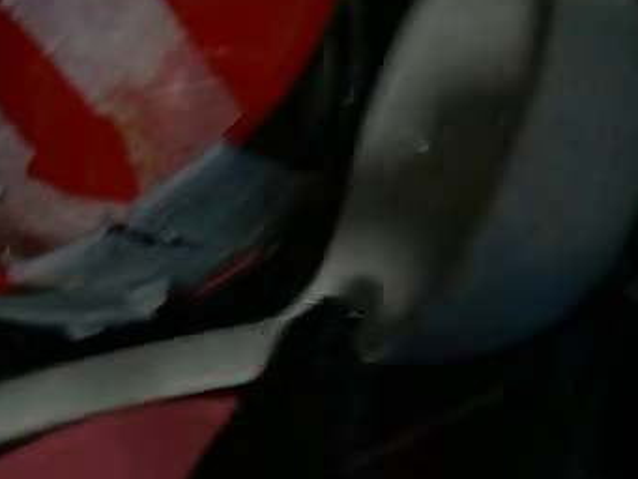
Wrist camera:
> Say which is nearer to the lens: the spot at pixel [163, 300] or the spot at pixel [601, 152].
the spot at pixel [601, 152]
> Say which is nearer to the lens: the spot at pixel [236, 98] or the spot at pixel [549, 219].
the spot at pixel [549, 219]
> Say which is nearer to the lens: the spot at pixel [195, 390] or the spot at pixel [159, 72].
the spot at pixel [195, 390]
> Determine whether the spot at pixel [534, 167] is positioned at a distance of less than 20 centimeters from the camera.
yes
> Estimate the true distance between the spot at pixel [534, 167] and the spot at pixel [163, 300]. Report lengths in cm.
about 8.0 centimeters
> Between the spot at pixel [195, 390] and the spot at pixel [601, 152], what's the distance, in cm?
about 8.4 centimeters
> distance the spot at pixel [549, 219] and the spot at pixel [159, 72]
Report lengths in cm.
about 15.5 centimeters
